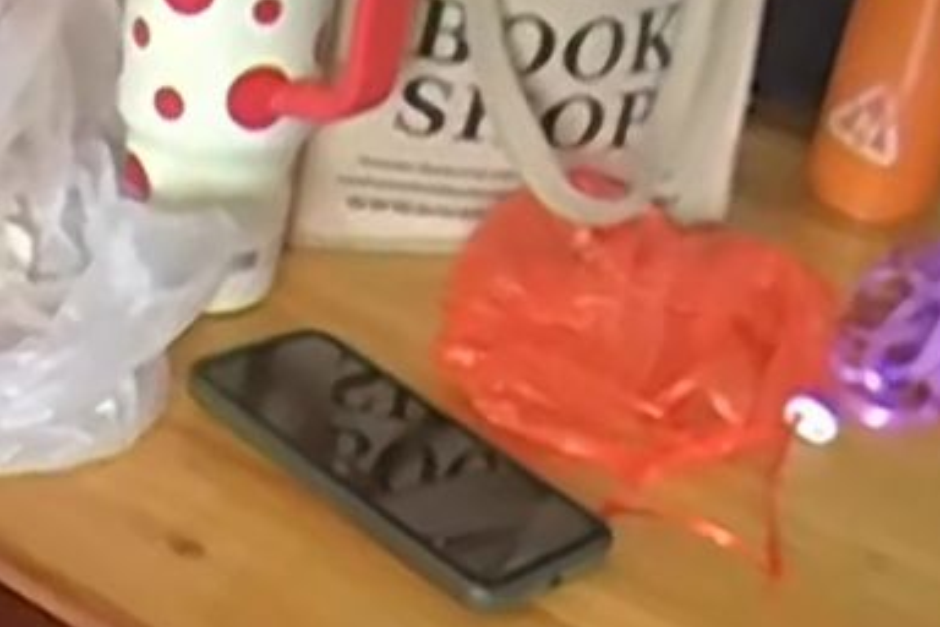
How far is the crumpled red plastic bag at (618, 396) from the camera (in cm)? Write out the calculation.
Edges: (450, 274), (821, 381)
Physical size ~ 16.2 cm
Apparent size = sqrt((821 - 450)**2 + (381 - 274)**2) = 386 px
Focal length ~ 1700 px
Distance = focal length * physical size / apparent size = 1700 * 16.2 / 386 = 71.3 cm
